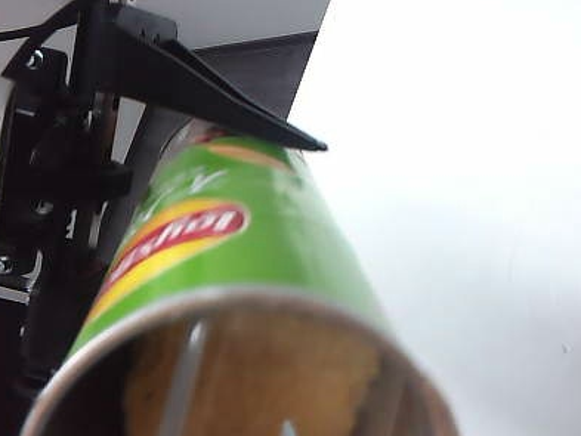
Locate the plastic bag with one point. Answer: I can't spot any plastic bag.
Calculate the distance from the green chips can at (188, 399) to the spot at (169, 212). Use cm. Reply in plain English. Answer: I get 4.1 cm.
